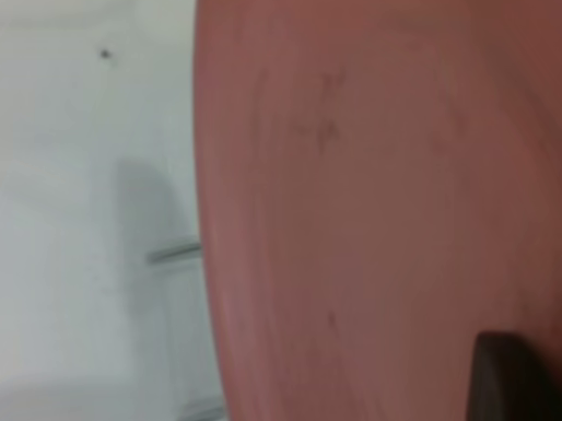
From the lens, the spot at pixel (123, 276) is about thirty-five centimetres away.
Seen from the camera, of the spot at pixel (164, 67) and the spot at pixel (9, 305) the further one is the spot at pixel (164, 67).
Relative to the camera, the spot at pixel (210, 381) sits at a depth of thirty-five centimetres.
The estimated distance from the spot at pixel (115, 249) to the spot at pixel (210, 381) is nine centimetres.
